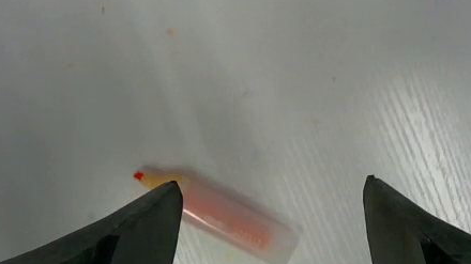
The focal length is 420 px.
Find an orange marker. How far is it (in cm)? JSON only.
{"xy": [212, 210], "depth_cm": 25.8}
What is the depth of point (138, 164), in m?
0.26
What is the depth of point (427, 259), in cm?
8.2
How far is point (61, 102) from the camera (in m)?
0.25
